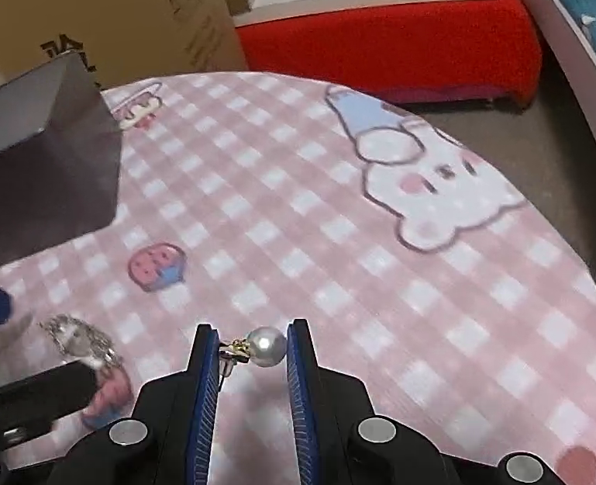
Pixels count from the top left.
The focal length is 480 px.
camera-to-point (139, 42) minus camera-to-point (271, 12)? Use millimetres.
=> -334 mm.
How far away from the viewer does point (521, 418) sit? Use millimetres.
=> 138 mm.
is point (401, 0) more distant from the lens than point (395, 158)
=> Yes.
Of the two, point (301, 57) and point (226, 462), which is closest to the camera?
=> Point (226, 462).
